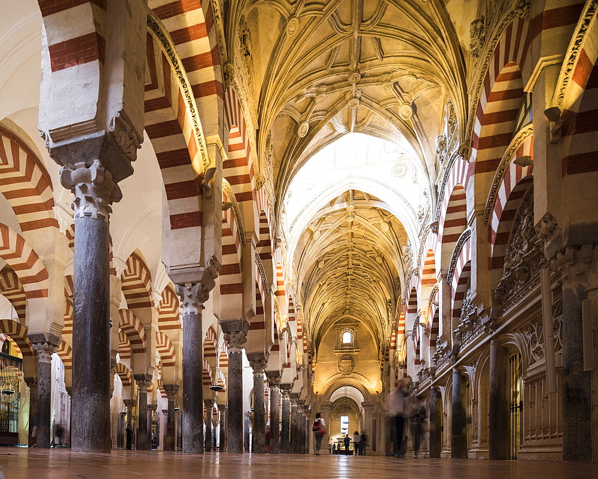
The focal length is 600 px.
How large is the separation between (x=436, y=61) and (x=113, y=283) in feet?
26.9

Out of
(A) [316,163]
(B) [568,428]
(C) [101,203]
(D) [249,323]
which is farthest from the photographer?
(A) [316,163]

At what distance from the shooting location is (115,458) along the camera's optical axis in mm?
3760

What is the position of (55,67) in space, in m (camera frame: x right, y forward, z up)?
(-2.12, 5.29, 1.51)

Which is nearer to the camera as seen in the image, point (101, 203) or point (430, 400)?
point (101, 203)

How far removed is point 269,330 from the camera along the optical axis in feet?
44.6

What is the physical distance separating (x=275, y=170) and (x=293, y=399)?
38.6ft

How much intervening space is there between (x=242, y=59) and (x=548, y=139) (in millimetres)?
5820

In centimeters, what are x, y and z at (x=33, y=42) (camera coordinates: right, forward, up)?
(-360, 820, 267)

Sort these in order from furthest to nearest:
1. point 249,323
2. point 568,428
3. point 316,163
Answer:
point 316,163
point 249,323
point 568,428

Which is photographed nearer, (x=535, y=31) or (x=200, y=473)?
(x=200, y=473)

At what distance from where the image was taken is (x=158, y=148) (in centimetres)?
777

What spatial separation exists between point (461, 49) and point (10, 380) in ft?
54.8

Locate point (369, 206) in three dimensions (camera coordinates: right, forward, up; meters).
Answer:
(2.58, 22.05, 1.22)

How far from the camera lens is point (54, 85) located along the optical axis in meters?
5.23

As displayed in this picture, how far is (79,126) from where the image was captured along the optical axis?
501 cm

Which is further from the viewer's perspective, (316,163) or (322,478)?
(316,163)

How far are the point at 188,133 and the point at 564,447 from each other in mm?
5665

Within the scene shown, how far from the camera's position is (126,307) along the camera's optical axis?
17859mm

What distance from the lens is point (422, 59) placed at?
520 inches

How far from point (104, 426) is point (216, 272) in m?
3.48

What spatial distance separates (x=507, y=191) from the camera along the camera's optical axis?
947 cm

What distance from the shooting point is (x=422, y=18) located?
11984mm
